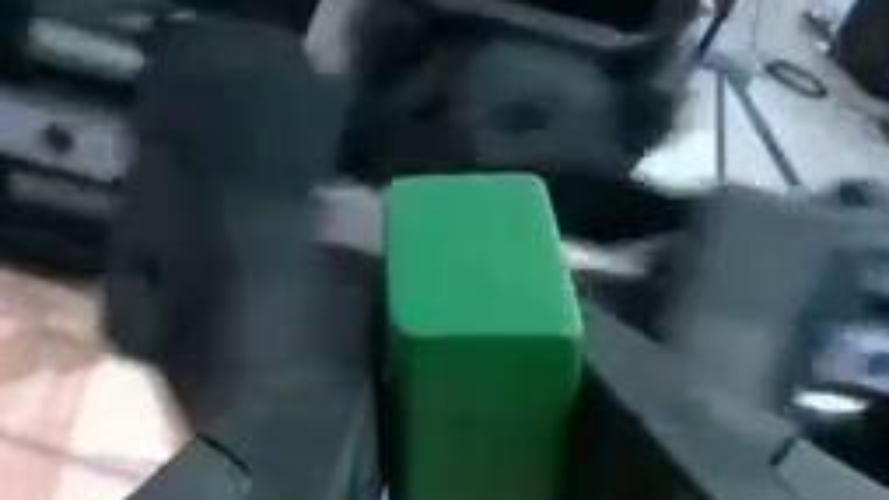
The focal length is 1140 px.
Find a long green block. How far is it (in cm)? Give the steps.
Pixel: (477, 393)
Edge pixels: (397, 475), (561, 472)
Span in pixels = √((561 - 397)² + (475 - 472)²) = 164 px
True span ≈ 1.3 cm
Depth = focal length · true span / span in pixels = 1140 · 1.3 / 164 = 9.0 cm
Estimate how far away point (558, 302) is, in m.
0.09
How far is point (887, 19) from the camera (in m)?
4.44
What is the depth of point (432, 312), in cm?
8.7
